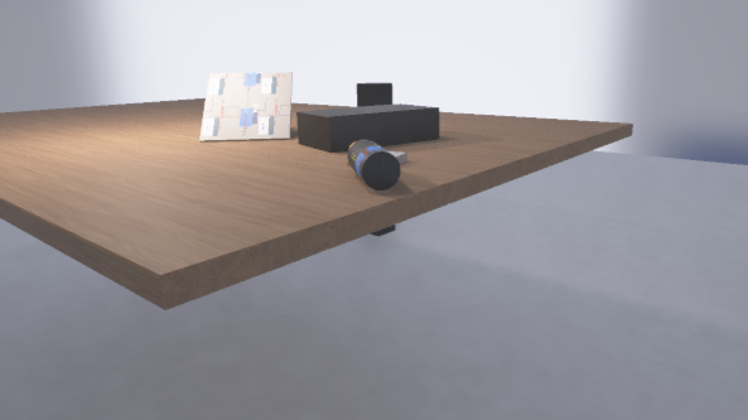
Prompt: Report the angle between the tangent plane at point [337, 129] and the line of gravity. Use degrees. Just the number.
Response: 0

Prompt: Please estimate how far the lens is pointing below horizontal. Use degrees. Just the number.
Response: 16

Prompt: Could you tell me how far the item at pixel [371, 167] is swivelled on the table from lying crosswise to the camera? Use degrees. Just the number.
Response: 78

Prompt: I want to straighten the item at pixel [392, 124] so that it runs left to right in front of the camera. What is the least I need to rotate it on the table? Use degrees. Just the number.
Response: 33

